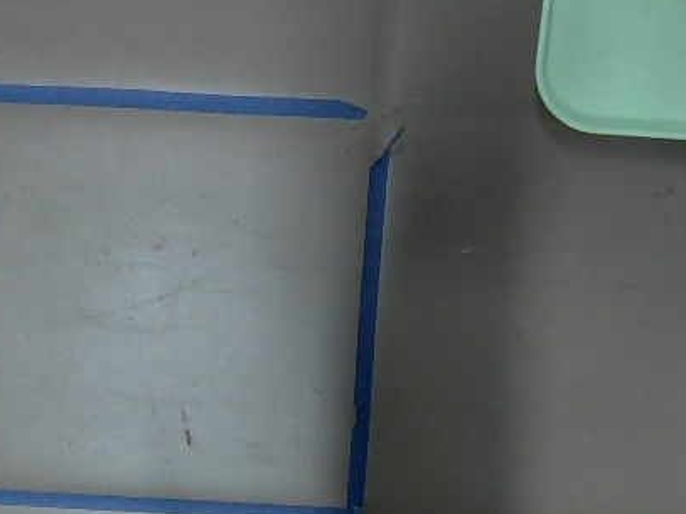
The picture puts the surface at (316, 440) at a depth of 45.6 cm.
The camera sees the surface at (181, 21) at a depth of 42.3 cm.
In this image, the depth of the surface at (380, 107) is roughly 43.2 cm.
